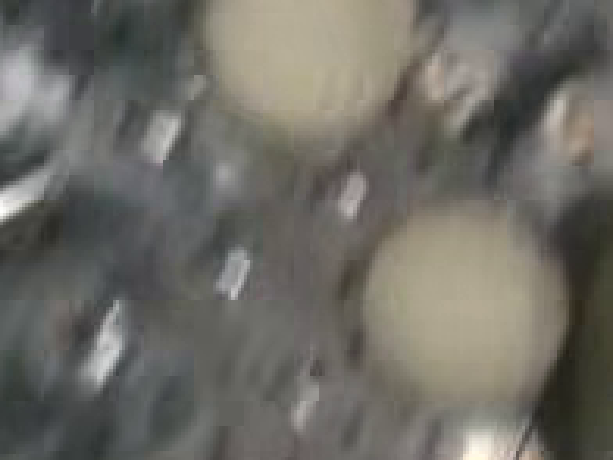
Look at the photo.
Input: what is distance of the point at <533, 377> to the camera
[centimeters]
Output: 34.6 centimeters.
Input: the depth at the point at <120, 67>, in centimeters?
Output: 35.2 centimeters.
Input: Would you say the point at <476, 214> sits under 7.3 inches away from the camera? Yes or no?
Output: No.
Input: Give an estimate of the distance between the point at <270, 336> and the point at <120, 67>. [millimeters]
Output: 104 millimeters.
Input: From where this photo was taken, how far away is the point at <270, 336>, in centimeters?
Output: 35.6 centimeters.
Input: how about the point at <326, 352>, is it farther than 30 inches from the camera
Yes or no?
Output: No.
